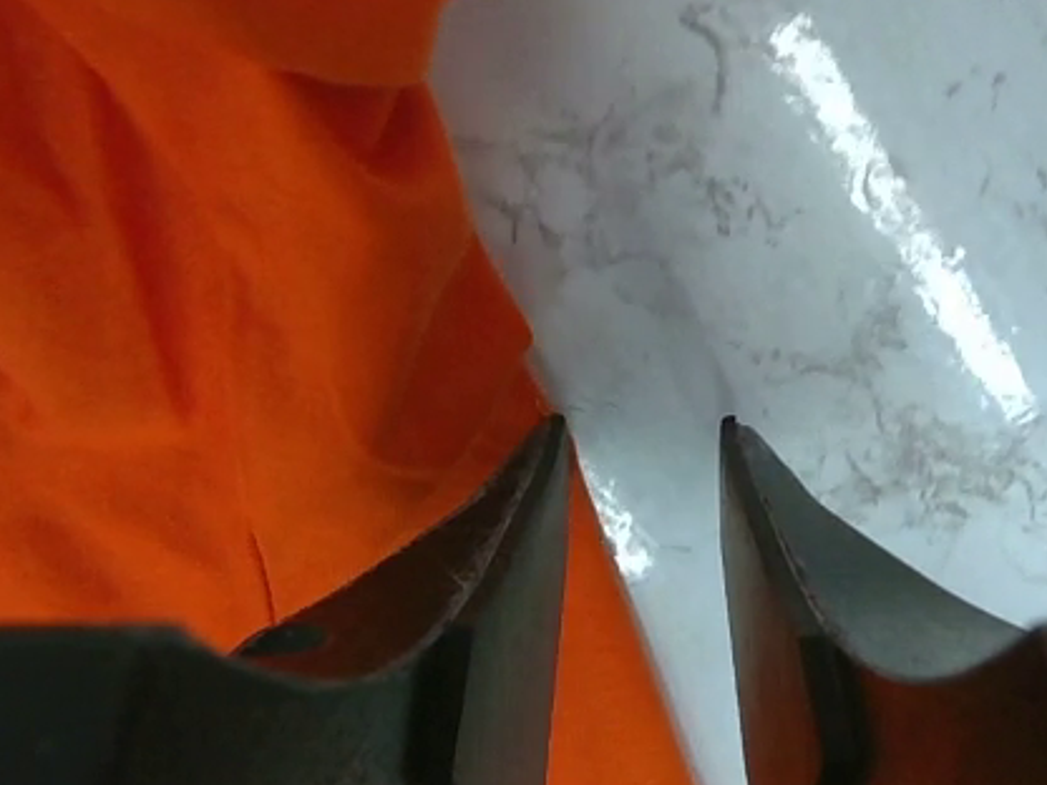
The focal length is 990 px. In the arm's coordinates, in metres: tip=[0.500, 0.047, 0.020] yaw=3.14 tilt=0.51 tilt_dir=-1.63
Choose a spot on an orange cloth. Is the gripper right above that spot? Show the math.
Orange cloth: pixel (192, 340)
Going straight down, the gripper lands at: (641, 431)
Error right in the picture ≈ -0.063 m
Error up in the picture ≈ 0.019 m
Picture right, in the arm's axes = (cos(yaw), sin(yaw)) = (cos(3.14), sin(3.14)) = (-1.000, 0.002)
Picture up, in the arm's axes = (-sin(yaw), cos(yaw)) = (-0.002, -1.000)
Move = error right · picture right + error up · picture up = -0.063 · (-1.000, 0.002) + 0.019 · (-0.002, -1.000) = (0.063, -0.019) m
Goal = tip + move = (0.500, 0.047) + (0.063, -0.019) = (0.563, 0.028) m
Distance to move = √(0.063² + (-0.019)²) = 0.066 m
Lined up (within 0.02 m)? 0.066 ≥ 0.02, so no
